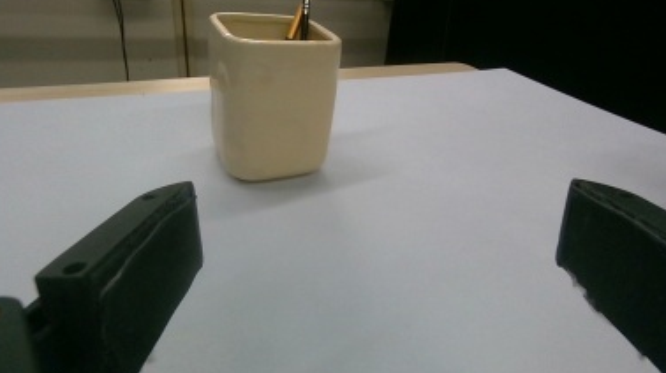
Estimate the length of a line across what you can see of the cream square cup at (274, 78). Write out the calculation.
Physical size ≈ 13.3 cm
Endpoints: (274, 14), (274, 178)
Size in the image = 178 − 14 = 164 px
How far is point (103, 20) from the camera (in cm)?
124.2
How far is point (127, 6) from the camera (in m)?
1.263
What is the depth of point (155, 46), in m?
1.380
